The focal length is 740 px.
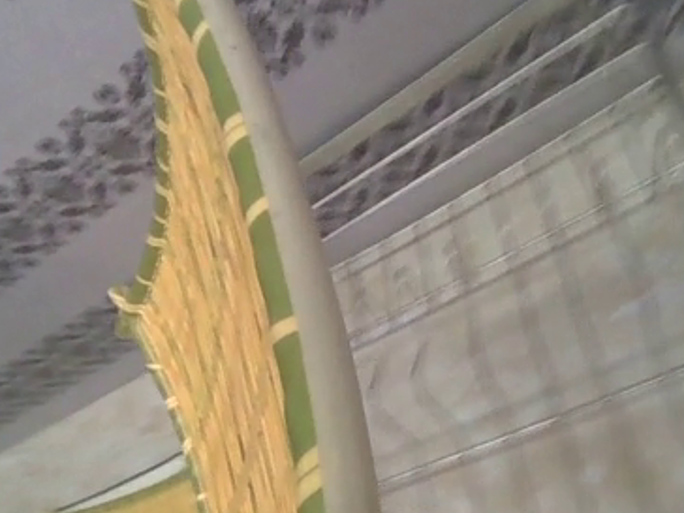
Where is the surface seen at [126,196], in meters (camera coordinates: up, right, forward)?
(0.041, -0.146, 0.505)

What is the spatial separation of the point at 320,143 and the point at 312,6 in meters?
0.103

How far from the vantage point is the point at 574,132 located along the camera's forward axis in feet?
1.587

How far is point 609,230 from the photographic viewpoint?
0.451m

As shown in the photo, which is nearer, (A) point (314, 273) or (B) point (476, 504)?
(A) point (314, 273)

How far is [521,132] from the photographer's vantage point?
1.576 feet

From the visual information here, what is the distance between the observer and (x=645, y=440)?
386mm

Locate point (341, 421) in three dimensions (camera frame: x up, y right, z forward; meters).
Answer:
(-0.017, 0.000, 0.077)

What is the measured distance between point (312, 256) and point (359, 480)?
1.02 inches

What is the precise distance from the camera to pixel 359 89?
1.458ft

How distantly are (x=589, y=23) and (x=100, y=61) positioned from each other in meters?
0.274

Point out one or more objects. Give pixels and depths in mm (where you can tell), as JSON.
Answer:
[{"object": "plate", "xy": [218, 290]}, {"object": "rack", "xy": [592, 346], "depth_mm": 427}]

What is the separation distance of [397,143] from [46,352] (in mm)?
386

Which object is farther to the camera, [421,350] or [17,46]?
[421,350]

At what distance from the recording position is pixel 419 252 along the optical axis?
0.542 meters

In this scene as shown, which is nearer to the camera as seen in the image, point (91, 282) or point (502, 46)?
point (502, 46)

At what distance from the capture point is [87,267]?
0.567 m

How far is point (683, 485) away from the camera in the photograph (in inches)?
14.39
